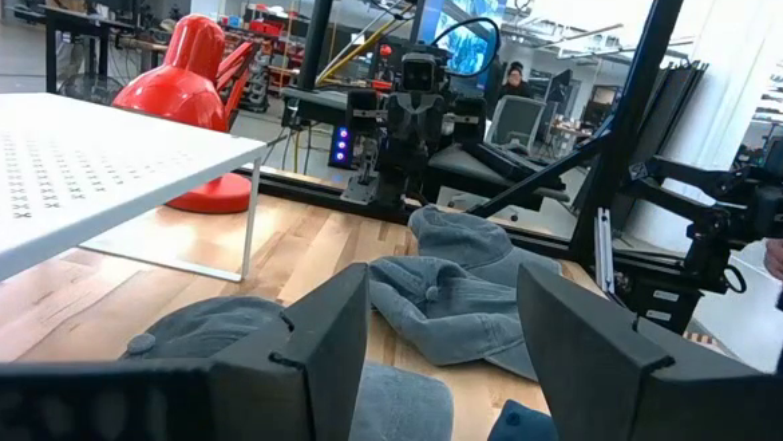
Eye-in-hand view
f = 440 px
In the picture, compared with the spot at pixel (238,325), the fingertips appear higher.
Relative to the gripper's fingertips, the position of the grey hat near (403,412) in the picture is lower.
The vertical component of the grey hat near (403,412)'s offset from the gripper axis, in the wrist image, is 19.0 cm down.
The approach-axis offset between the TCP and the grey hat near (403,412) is 14.4 cm.
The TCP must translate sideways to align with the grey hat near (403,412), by 1.2 cm left.
